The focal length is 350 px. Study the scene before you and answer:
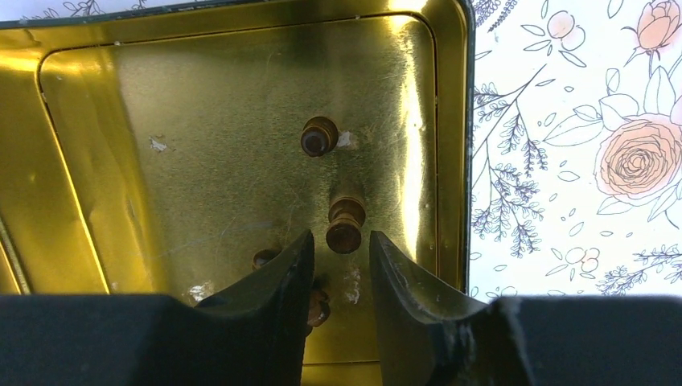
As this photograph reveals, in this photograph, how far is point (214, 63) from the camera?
144 mm

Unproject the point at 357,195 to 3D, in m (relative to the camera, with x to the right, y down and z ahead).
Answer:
(0.006, -0.001, 0.160)

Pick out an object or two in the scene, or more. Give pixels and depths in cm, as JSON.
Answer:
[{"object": "gold tin", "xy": [201, 121], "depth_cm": 15.1}]

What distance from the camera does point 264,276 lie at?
94 mm

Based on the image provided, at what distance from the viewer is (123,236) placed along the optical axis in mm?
169

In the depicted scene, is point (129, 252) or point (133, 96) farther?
point (129, 252)

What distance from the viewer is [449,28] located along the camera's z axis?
0.439ft

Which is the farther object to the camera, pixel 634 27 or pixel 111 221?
pixel 111 221

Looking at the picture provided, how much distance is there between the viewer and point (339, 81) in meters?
0.14

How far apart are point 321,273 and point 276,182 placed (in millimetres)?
51

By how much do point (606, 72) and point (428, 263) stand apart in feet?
0.37

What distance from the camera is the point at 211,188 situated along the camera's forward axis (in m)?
0.16

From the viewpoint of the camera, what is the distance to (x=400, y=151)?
153 millimetres

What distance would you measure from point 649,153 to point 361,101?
0.13 meters

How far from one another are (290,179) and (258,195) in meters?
0.02

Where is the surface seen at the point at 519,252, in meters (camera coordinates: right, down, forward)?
(0.086, 0.027, 0.170)

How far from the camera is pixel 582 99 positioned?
14.7 centimetres

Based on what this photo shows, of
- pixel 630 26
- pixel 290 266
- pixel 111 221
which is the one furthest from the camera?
pixel 111 221
